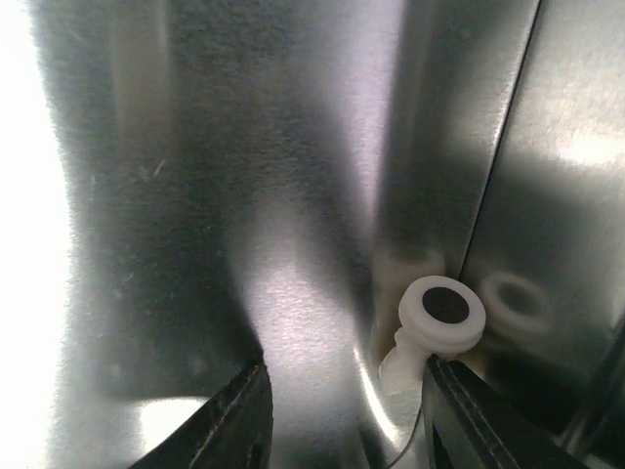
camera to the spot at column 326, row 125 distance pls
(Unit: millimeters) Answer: 74 millimeters
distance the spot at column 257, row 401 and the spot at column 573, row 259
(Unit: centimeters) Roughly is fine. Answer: 7 centimeters
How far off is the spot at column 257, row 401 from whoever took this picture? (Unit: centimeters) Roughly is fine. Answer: 8 centimeters
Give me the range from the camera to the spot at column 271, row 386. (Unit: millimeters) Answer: 101 millimeters
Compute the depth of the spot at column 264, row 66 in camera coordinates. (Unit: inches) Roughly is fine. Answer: 3 inches
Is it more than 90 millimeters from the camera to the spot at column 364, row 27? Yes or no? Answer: No
